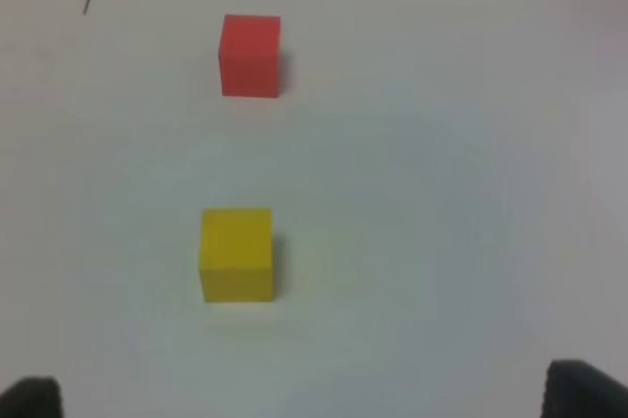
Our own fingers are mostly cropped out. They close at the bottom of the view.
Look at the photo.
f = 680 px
The fingertips will meet the red cube near x=250, y=55 after a gripper-frame move of 1 cm left, 1 cm up and 36 cm forward.
Measured at the fingertips, my distance to the yellow cube near x=237, y=254 is 24 cm.
